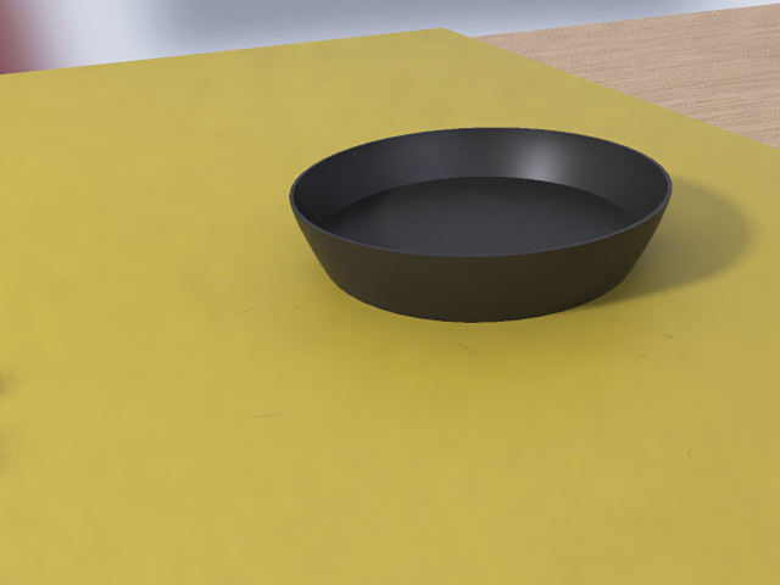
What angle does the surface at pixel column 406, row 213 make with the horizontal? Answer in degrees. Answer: Roughly 0 deg.
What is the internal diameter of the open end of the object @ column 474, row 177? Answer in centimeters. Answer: Roughly 14.0 centimeters.
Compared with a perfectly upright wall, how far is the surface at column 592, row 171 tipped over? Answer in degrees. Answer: Roughly 20 deg.
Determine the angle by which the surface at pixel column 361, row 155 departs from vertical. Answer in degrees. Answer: Roughly 13 deg.
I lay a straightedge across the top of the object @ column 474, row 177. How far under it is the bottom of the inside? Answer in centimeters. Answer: Roughly 2.2 centimeters.
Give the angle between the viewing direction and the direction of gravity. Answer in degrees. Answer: Roughly 62 deg.
